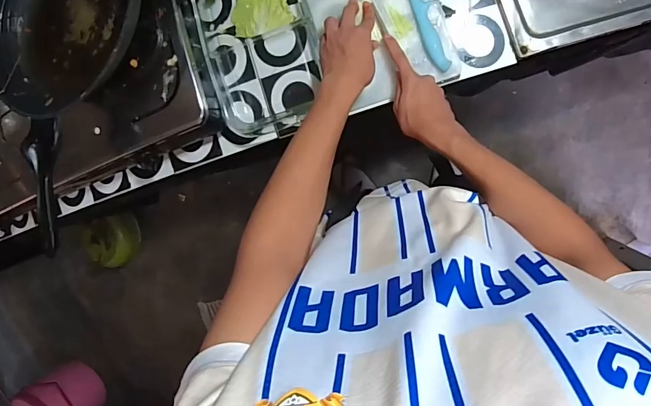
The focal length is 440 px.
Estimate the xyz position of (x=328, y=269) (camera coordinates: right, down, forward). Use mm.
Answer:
(3, 64, 415)

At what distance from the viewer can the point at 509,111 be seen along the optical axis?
1.43 metres

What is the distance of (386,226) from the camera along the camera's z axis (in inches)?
18.55

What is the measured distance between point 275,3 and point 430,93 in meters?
0.29

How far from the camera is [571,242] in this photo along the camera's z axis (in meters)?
0.41

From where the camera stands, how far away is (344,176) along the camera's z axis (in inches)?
58.27

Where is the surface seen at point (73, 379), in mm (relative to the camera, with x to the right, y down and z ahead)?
(-1144, 824, 1620)

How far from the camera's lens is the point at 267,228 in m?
0.44

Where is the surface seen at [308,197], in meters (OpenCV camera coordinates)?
(-0.019, -0.006, 0.479)

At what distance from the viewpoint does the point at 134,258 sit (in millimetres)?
1639

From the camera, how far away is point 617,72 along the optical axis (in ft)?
4.44

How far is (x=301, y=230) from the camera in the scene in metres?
0.46

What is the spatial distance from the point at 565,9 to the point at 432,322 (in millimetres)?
603

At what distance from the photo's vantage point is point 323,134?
1.658ft

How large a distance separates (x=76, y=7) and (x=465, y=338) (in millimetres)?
676

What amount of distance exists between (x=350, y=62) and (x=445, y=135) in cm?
15.9
